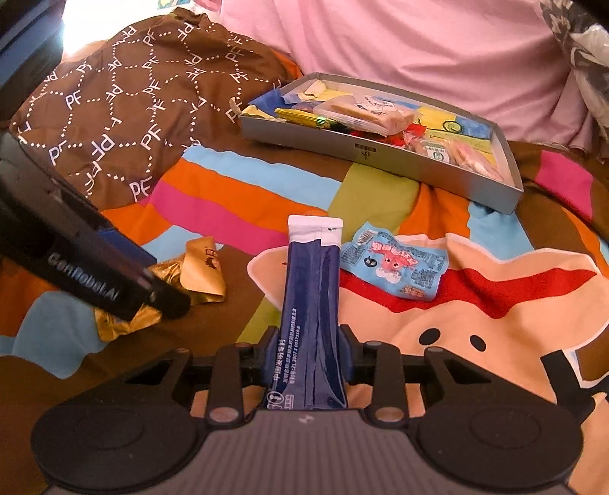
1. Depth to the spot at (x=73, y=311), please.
About 13.5 centimetres
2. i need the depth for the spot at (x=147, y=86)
About 31.7 centimetres
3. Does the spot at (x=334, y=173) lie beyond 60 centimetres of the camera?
No
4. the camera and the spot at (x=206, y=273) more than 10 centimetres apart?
Yes
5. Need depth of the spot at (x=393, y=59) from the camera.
About 39.7 centimetres
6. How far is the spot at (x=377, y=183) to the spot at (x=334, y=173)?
About 4.6 centimetres
